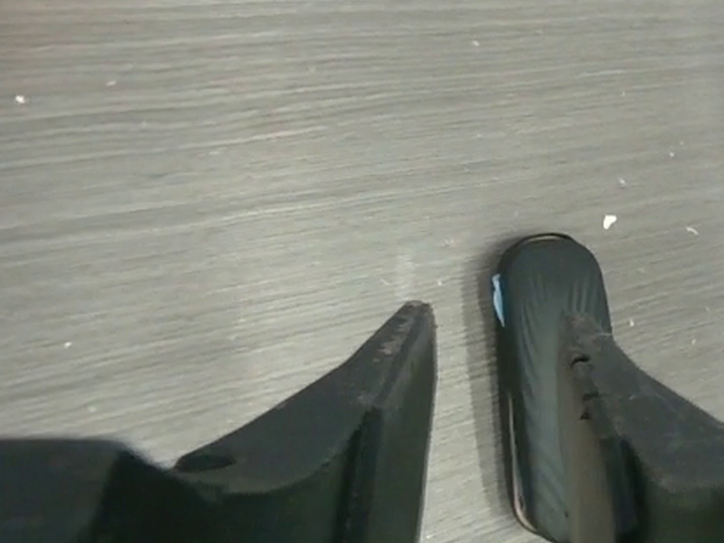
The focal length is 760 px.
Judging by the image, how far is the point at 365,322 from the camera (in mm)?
391

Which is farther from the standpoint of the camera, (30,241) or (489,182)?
(489,182)

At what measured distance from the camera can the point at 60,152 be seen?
1.172ft

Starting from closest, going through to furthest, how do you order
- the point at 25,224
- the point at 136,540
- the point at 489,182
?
the point at 136,540 < the point at 25,224 < the point at 489,182

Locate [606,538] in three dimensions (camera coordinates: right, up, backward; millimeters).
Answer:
(24, -26, -71)

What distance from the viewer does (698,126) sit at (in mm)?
461

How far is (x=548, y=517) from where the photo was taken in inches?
15.33

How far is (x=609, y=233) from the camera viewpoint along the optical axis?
436 mm

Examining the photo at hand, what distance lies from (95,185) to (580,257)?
0.241 m

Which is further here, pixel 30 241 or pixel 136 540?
pixel 30 241

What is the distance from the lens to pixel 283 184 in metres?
0.384

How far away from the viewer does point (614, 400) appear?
0.093 m

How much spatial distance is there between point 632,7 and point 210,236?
0.965ft

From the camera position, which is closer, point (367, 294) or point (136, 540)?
point (136, 540)

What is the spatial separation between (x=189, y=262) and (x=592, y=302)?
20.7 cm

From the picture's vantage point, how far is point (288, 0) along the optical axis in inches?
15.33

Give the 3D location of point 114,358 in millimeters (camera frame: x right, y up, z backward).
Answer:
(-106, -38, -359)

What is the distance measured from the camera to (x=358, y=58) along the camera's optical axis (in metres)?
0.398

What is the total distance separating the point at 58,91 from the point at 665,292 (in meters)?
0.344

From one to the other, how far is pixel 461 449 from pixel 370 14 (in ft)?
0.774

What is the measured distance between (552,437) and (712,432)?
32.1 cm

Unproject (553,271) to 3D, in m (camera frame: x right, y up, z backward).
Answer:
(0.103, 0.000, -0.395)

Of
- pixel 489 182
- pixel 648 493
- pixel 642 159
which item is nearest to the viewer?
pixel 648 493
